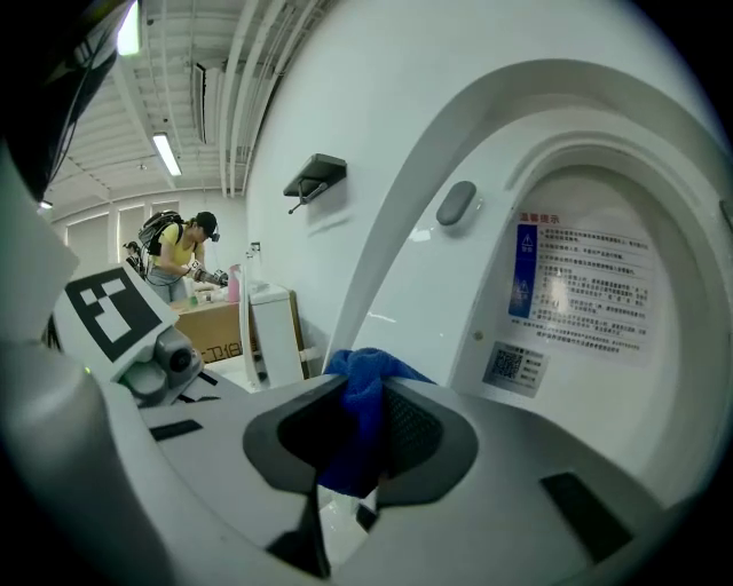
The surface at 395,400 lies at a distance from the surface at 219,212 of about 4878 mm.
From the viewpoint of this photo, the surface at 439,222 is 109 mm away.
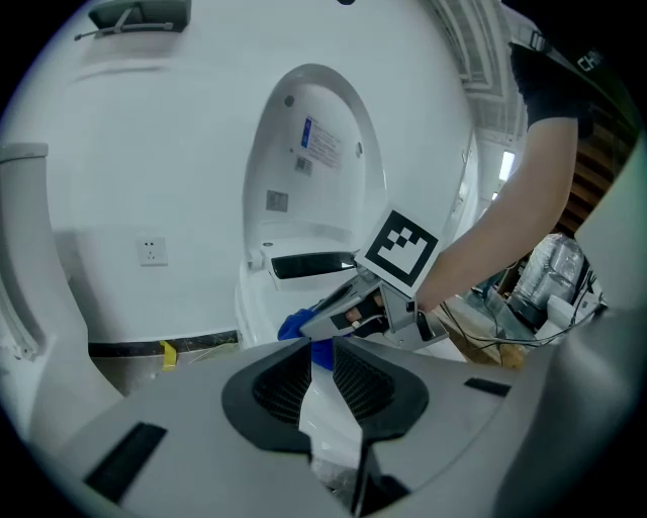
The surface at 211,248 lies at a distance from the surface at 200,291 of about 158 mm.
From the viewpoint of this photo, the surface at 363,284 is 161 mm away.
